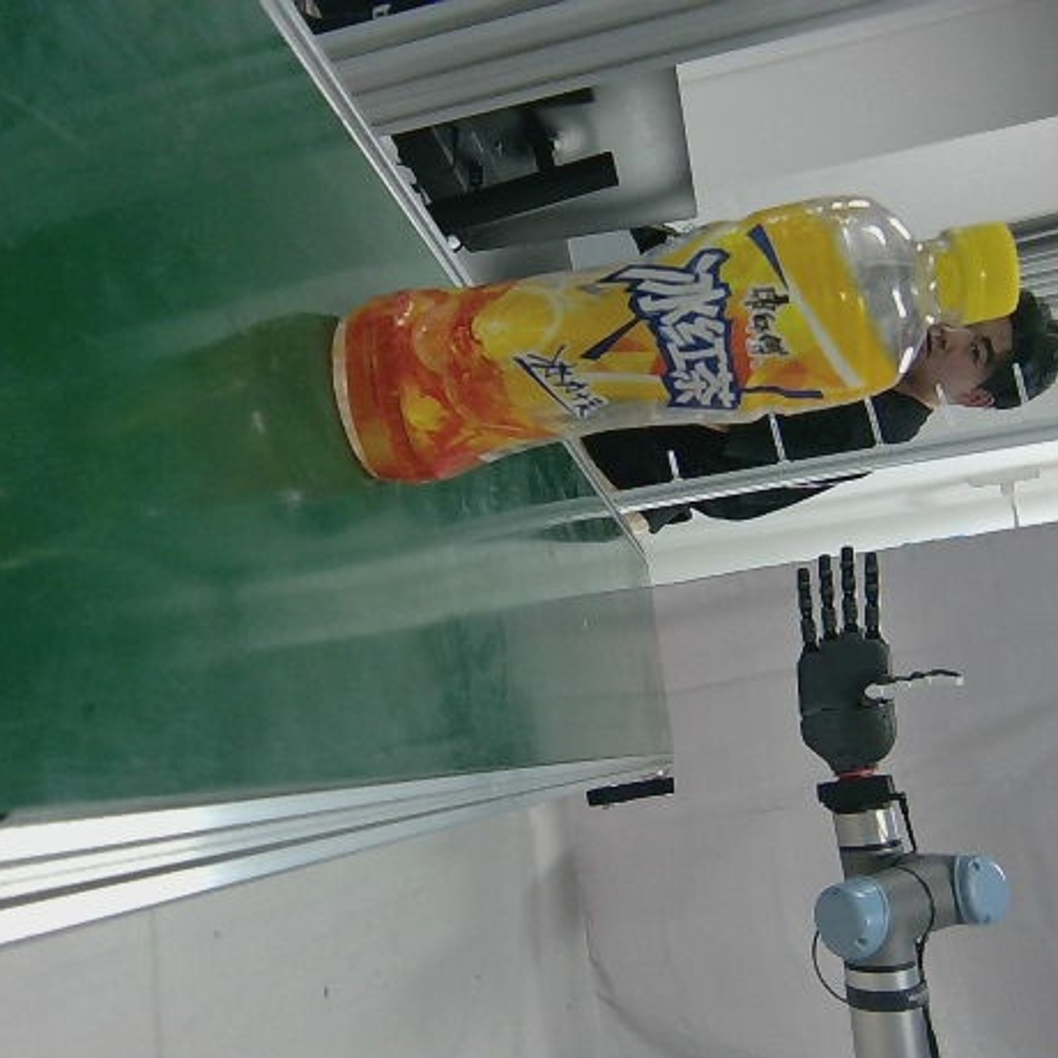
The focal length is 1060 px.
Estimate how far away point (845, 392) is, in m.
0.342
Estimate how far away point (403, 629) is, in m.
0.401
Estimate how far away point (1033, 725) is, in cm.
153.4
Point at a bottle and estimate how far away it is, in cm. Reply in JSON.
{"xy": [794, 309], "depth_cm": 32.8}
